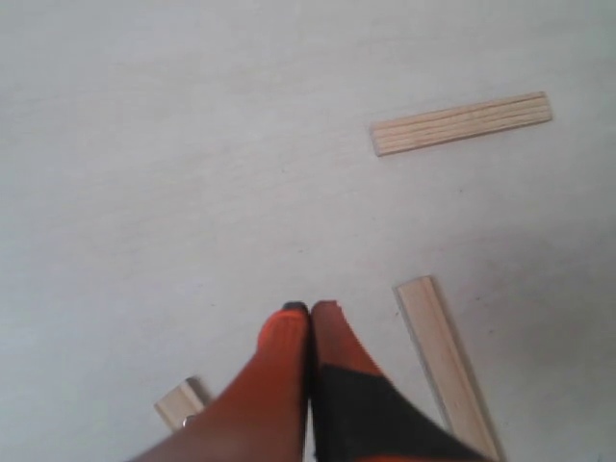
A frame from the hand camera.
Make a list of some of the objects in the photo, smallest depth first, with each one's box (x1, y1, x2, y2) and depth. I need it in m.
wooden block: [154, 377, 208, 431]; 0.226 m
wooden block: [397, 276, 499, 461]; 0.250 m
wooden block: [372, 92, 552, 157]; 0.266 m

